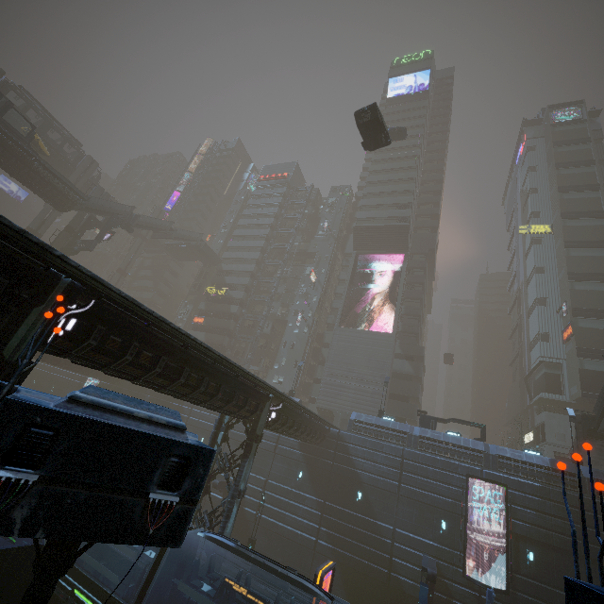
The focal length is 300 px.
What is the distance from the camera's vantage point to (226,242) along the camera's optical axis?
2694 inches

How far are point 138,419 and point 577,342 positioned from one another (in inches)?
2114

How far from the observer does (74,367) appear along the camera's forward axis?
36.5 meters

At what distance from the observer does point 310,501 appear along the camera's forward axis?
2709cm

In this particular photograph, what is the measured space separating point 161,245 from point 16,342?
206 ft

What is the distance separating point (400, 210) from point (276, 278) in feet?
80.6

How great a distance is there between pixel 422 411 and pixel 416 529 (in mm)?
10120

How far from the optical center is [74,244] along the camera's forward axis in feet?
139

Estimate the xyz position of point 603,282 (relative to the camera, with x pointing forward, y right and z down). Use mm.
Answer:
(42969, 42902, -2753)

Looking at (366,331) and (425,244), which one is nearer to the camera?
(366,331)

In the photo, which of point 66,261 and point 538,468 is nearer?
point 66,261

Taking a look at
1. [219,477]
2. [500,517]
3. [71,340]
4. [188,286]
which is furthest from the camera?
[188,286]

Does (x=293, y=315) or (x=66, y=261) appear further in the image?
(x=293, y=315)

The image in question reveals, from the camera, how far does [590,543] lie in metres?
20.5

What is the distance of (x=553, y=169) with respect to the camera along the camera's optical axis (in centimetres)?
5466

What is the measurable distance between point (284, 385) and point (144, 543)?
4452cm

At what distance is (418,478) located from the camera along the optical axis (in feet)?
82.9

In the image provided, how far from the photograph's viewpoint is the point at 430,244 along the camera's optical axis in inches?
2062

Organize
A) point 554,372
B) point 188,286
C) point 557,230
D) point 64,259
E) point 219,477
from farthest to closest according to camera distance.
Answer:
point 188,286, point 557,230, point 554,372, point 219,477, point 64,259

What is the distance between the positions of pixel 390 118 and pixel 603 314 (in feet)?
170

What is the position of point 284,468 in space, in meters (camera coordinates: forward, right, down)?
(29.42, -1.70, 16.23)

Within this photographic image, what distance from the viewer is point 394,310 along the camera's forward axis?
2625 inches

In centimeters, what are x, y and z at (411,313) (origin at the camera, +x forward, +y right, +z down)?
(4747, 1713, 185)
